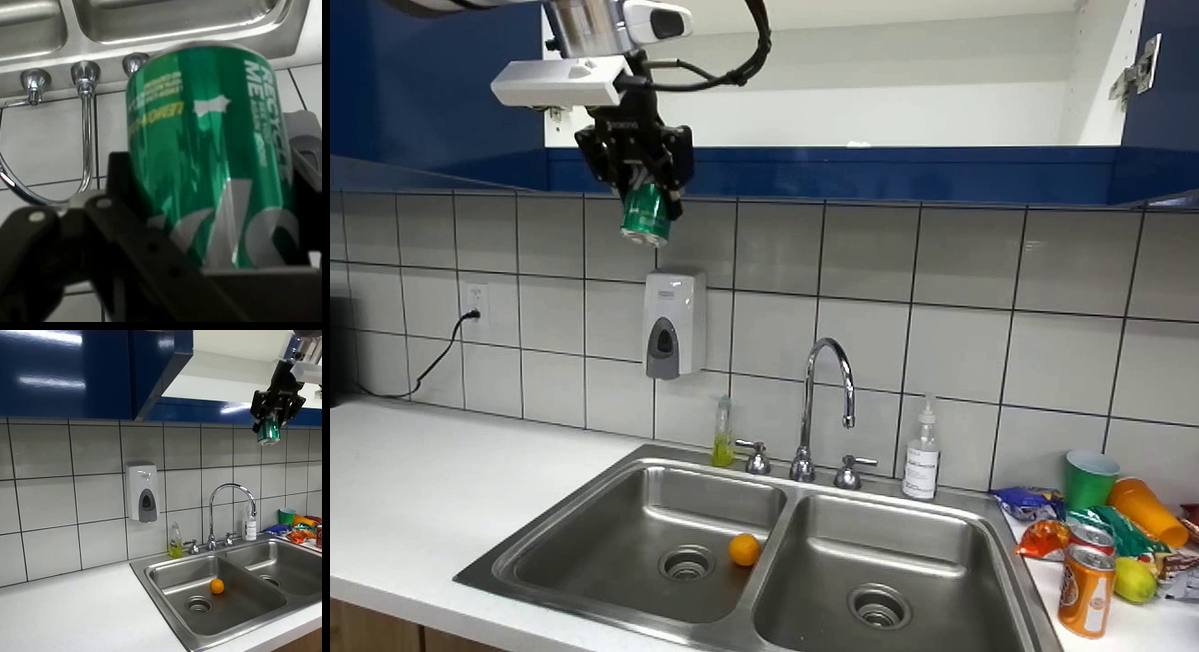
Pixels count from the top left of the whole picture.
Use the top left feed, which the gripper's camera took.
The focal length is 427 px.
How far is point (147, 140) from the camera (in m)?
0.142
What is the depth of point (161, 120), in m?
0.140
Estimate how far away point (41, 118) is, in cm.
89.3
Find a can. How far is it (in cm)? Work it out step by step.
Pixel: (207, 138)
Edge pixels: (132, 165), (290, 151)
Size in the image = sqrt((290 - 132)^2 + (165 - 151)^2) = 159 px
Actual size ≈ 5.2 cm
Distance from the camera = focal length * actual size / size in the image = 427 * 5.2 / 159 = 14.0 cm
